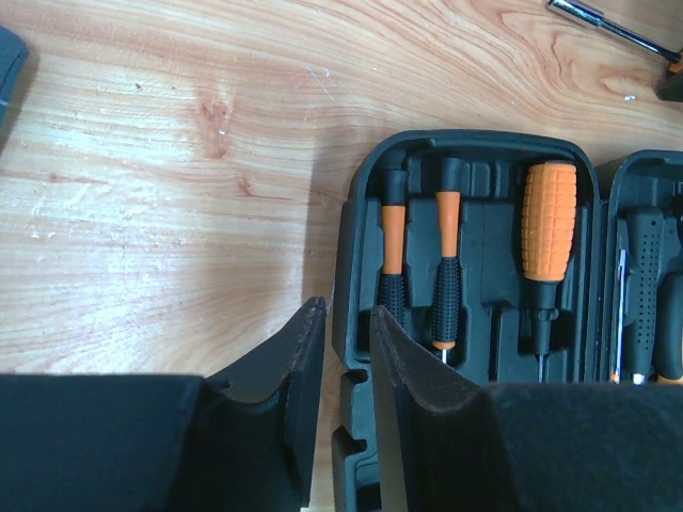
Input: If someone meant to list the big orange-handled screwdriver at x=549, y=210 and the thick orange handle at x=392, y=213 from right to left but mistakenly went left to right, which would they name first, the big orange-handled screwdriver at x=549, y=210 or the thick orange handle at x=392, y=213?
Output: the thick orange handle
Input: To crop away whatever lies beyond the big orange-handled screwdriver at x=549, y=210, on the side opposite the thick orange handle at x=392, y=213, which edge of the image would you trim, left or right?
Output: right
